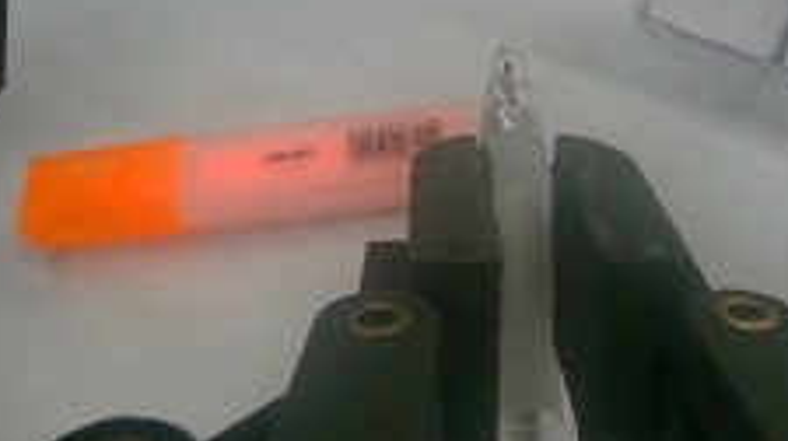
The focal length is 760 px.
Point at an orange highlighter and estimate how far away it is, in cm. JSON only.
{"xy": [250, 180], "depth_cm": 18.3}
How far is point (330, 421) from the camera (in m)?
0.06
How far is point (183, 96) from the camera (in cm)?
21.8
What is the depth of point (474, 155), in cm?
10.0
